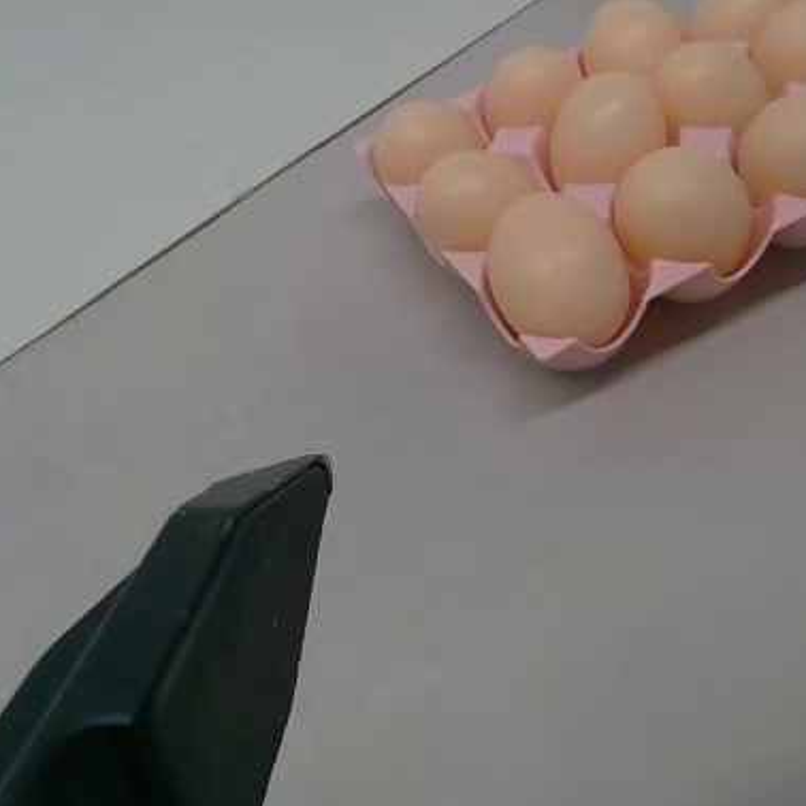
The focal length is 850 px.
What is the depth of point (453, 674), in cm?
19.2
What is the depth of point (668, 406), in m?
0.24
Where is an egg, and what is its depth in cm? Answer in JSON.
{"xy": [557, 269], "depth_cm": 22.9}
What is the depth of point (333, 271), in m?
0.30
